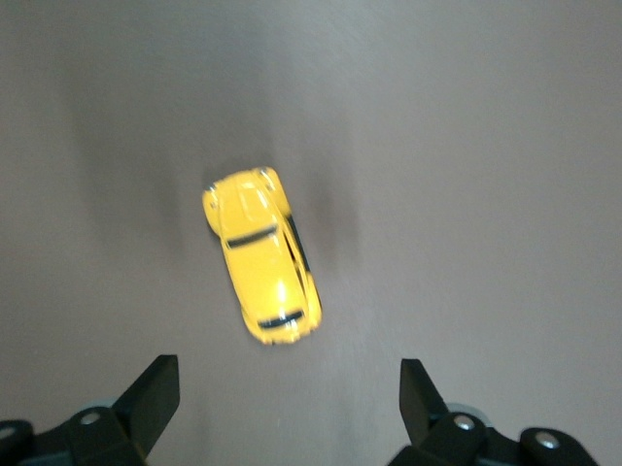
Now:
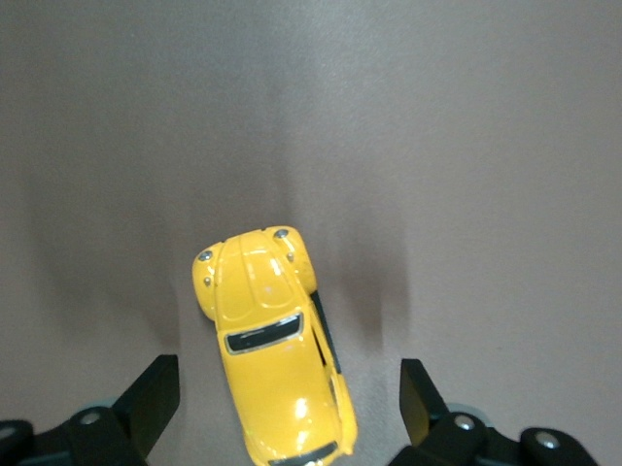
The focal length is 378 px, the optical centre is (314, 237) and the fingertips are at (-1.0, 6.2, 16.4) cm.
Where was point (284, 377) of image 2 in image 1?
[265, 264]
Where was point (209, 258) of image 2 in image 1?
[213, 190]
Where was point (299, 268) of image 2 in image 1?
[276, 196]
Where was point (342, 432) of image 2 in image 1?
[308, 306]
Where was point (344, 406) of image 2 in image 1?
[309, 289]
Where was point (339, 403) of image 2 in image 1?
[305, 285]
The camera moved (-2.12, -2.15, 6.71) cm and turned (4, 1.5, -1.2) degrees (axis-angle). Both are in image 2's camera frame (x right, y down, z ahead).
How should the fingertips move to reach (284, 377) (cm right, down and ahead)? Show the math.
Match in image 1: (265, 264)
Lens distortion: small
Without the rotation = (265, 264) rotated by (-4, -1.5, 1.2) degrees = (254, 290)
Disparity in y = 290 - 377 = -87 px
Pixels from centre = 290 - 237 = 53 px
Depth = (focal length * move down - pixels from centre * move ahead) / disparity = (378 * (-2.15) - 53 * 6.71) / (-87) = (-812.7 - 355.63) / (-87) = -1168.33 / (-87) = 13.4 cm
Right of the camera = (x - centre x) * depth / focal length = (284 - 314) * 13.4 / 378 = -1.1 cm
Down from the camera = (y - centre y) * depth / focal length = (377 - 237) * 13.4 / 378 = 5.0 cm
From the fingertips = (right, down, depth) - fingertips = (-1.1, 5.0, 13.4) - (-1.0, 6.2, 16.4) = (-0.1, -1.2, -3.0) cm
Is that point where the fingertips would close? maybe
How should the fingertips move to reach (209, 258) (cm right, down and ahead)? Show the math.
Match in image 1: (213, 190)
Lens distortion: small
Without the rotation = (213, 190) rotated by (-4, -1.5, 1.2) degrees = (204, 214)
Disparity in y = 214 - 258 = -44 px
Pixels from centre = 214 - 237 = -23 px
Depth = (focal length * move down - pixels from centre * move ahead) / disparity = (378 * (-2.15) - (-23) * 6.71) / (-44) = (-812.7 - (-154.33)) / (-44) = -658.37 / (-44) = 15.0 cm
Right of the camera = (x - centre x) * depth / focal length = (209 - 314) * 15.0 / 378 = -4.2 cm
Down from the camera = (y - centre y) * depth / focal length = (258 - 237) * 15.0 / 378 = 0.8 cm
From the fingertips = (right, down, depth) - fingertips = (-4.2, 0.8, 15.0) - (-1.0, 6.2, 16.4) = (-3.2, -5.4, -1.4) cm
Is that point where the fingertips would close? no
